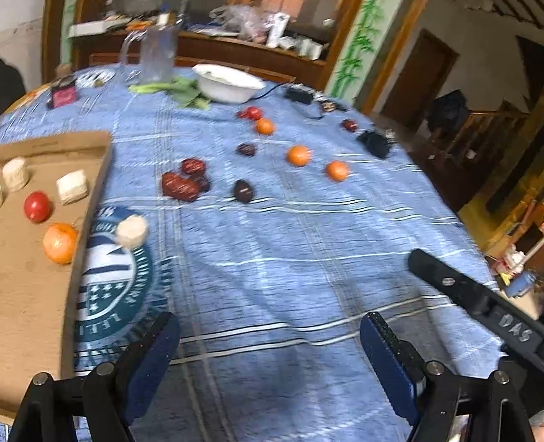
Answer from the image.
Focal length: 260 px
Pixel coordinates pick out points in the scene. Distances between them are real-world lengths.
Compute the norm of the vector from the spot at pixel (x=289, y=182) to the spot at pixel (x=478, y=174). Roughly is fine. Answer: 309 cm
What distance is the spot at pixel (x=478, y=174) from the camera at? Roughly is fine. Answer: 224 cm
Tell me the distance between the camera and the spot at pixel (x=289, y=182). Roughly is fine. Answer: 34 cm
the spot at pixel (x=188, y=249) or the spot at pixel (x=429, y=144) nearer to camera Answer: the spot at pixel (x=188, y=249)
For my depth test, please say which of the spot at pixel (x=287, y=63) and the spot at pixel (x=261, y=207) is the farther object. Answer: the spot at pixel (x=287, y=63)
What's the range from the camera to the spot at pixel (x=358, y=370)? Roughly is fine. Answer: 18 cm
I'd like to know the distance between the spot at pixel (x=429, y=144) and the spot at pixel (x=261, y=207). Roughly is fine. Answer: 353 cm
